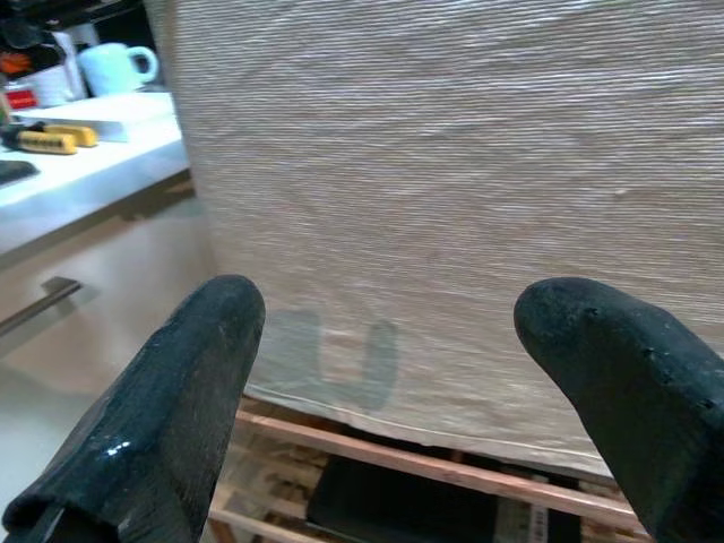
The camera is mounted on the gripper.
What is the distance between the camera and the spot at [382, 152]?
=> I'd say 21.7 centimeters.
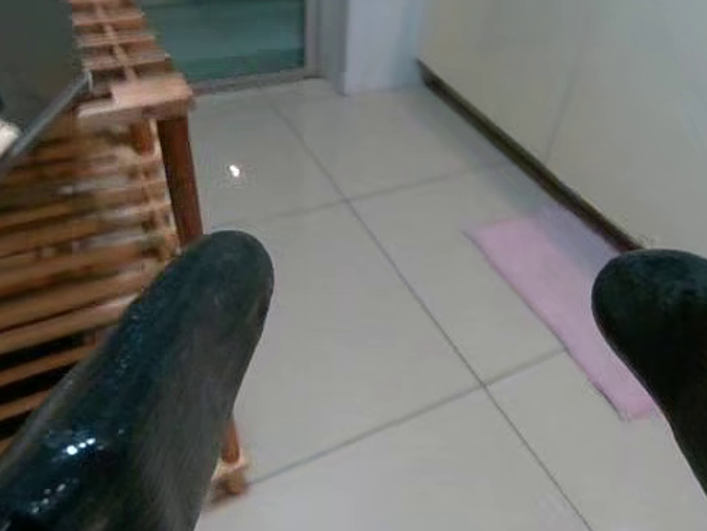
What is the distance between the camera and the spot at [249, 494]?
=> I'd say 83.4 centimeters.
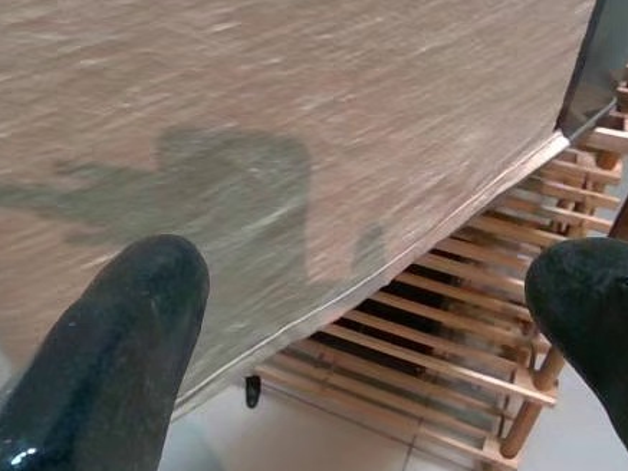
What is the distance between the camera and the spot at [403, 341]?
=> I'd say 82.4 centimeters.
